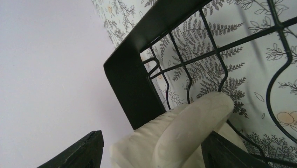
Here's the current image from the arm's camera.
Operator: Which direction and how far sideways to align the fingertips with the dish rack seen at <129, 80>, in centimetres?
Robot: 2.6 centimetres left
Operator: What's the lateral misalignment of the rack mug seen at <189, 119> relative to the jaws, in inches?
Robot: 0.7 inches right
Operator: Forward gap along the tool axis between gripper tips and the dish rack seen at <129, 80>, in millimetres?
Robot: about 91 millimetres
